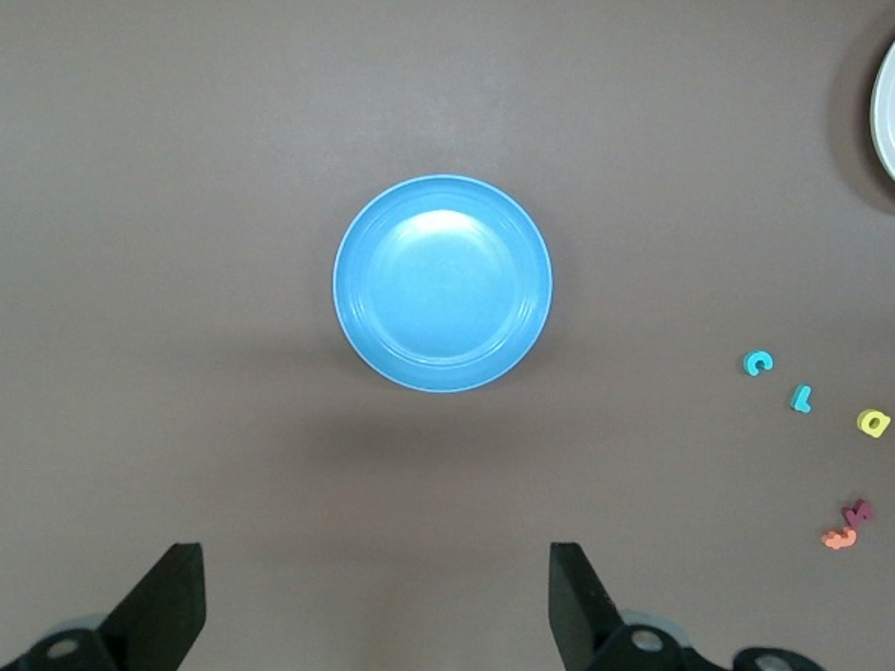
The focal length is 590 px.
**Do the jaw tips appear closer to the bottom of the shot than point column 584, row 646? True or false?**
False

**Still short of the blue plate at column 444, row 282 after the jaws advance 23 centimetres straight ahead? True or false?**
True

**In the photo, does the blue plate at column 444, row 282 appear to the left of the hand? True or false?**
False

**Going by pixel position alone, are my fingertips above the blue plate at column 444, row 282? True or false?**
False

